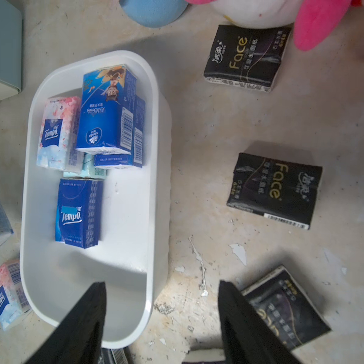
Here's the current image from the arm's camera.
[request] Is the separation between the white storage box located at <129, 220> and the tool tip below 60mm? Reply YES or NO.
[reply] NO
